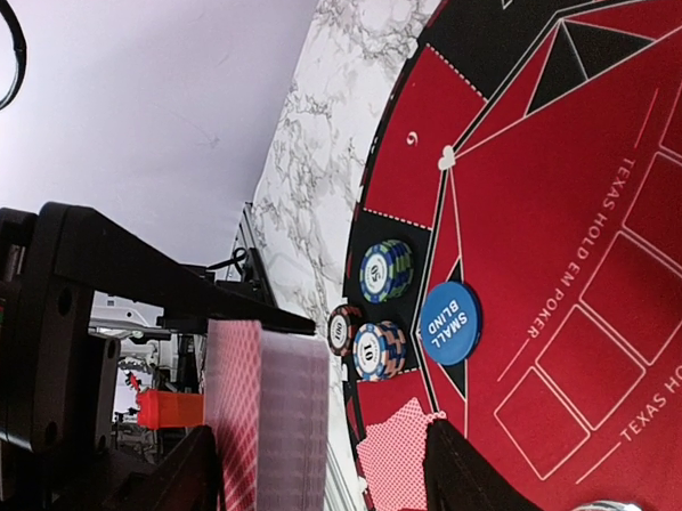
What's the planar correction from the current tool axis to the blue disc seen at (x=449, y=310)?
right: 2.9 in / down: 1.6 in

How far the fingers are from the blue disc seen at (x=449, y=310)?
approx. 5.6 in

